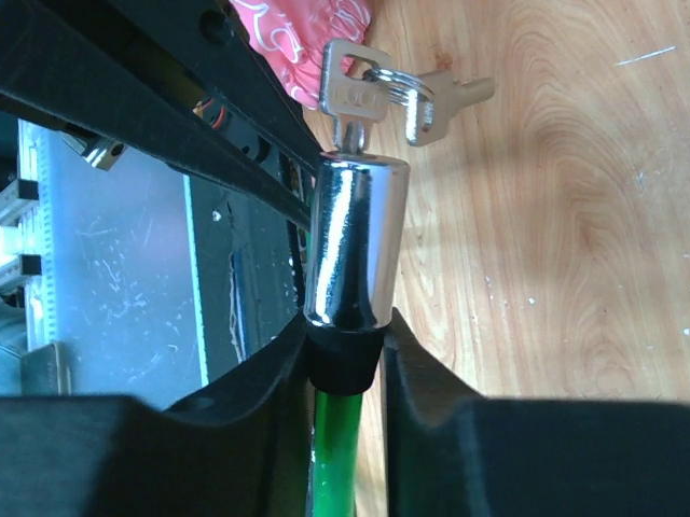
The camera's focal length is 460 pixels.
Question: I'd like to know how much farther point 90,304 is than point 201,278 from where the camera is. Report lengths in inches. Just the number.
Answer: 6.2

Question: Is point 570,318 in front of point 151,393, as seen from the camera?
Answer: yes

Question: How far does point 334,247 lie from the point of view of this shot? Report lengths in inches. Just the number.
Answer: 4.1

